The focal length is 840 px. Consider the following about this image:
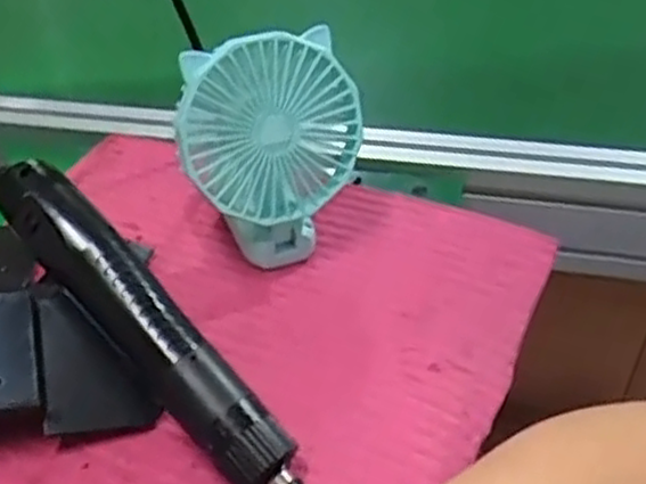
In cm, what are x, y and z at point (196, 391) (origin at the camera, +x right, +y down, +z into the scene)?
(-5.6, 6.6, 36.8)

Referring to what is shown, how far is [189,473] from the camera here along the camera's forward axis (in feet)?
1.25

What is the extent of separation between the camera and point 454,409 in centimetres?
41.4

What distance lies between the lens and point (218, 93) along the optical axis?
0.43 meters

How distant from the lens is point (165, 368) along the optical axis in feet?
1.23

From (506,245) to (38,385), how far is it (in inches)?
11.02

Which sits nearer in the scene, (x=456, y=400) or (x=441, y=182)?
(x=456, y=400)

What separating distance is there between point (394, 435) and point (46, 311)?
0.611ft

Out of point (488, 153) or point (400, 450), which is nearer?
point (400, 450)

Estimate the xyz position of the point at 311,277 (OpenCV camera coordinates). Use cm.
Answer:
(-0.7, 2.0, 48.7)

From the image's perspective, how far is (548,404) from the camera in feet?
3.39

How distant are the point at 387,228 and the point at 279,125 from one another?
108mm

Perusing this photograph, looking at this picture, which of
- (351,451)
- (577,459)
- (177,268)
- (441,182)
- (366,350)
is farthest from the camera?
(441,182)

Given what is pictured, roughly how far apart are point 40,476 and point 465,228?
0.924 ft

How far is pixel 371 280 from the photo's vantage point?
481mm

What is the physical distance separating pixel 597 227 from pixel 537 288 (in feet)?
0.42

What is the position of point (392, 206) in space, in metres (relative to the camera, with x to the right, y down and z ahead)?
(0.043, -0.022, 0.532)

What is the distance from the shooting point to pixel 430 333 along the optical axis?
0.45 meters

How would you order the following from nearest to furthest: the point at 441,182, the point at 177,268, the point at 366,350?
the point at 366,350 < the point at 177,268 < the point at 441,182

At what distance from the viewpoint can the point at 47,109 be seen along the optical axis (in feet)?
2.13

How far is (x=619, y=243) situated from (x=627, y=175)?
0.165 feet

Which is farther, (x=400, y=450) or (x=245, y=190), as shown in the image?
(x=245, y=190)

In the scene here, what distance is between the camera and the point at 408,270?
19.19 inches
